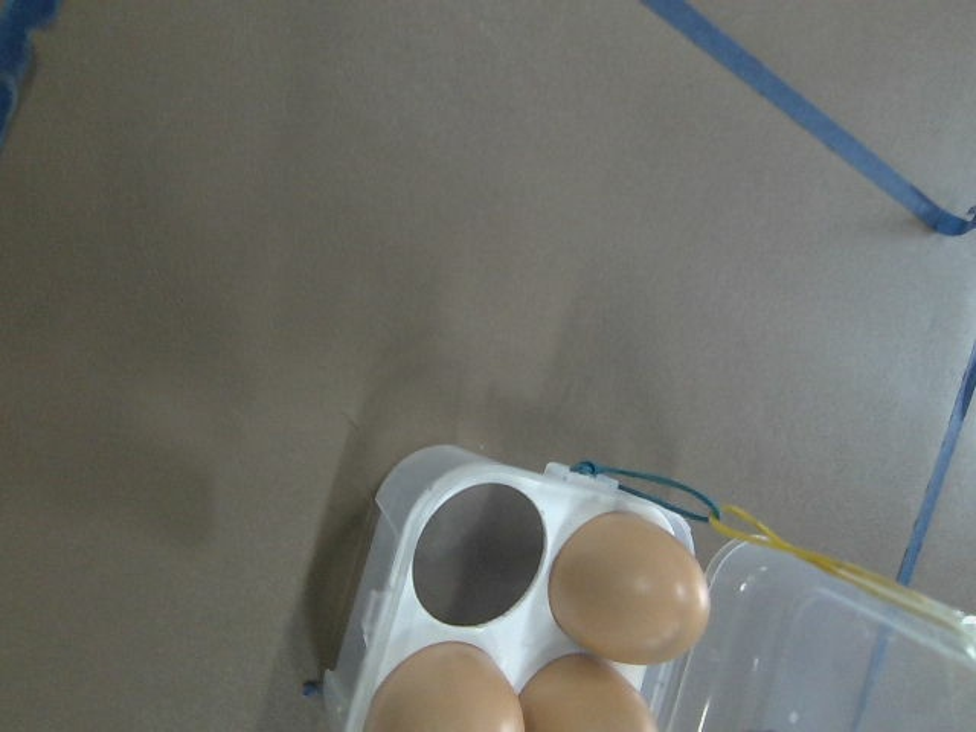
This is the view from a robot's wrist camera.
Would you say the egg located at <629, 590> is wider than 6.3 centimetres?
No.
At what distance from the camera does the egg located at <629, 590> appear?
From the lens, the egg located at <629, 590> is about 20.3 centimetres away.
